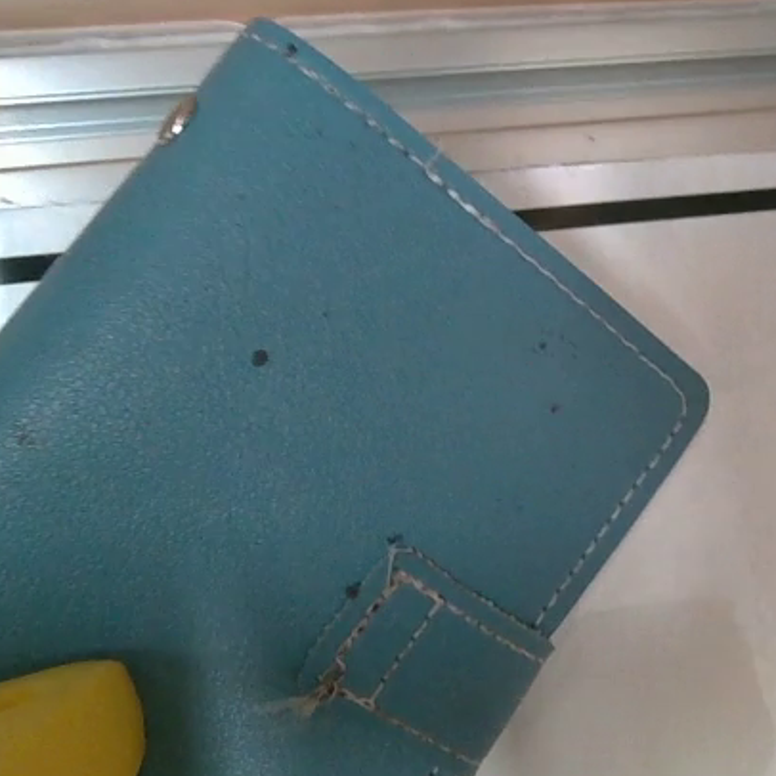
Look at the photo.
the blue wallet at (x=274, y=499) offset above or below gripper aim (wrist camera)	up: 2.3 cm
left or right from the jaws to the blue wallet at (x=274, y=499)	left
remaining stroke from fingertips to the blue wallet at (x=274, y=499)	1.1 cm
